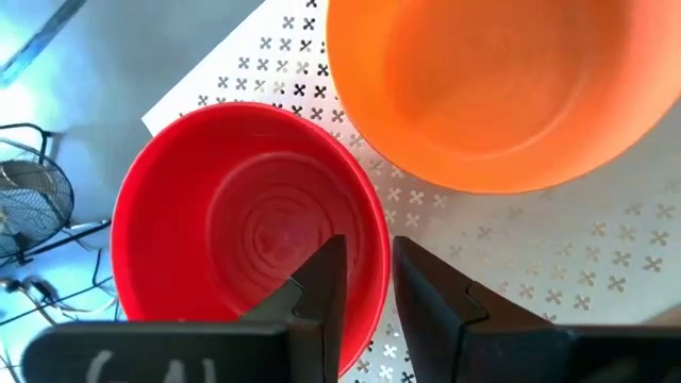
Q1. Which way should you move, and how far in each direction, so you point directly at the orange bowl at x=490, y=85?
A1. Right by 53mm; up by 49mm.

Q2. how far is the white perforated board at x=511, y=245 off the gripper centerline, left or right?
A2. Right by 67mm.

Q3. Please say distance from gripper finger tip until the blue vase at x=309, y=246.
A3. This image doesn't seem to have a blue vase in it.

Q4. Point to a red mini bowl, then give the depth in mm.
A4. x=246, y=225, 151mm

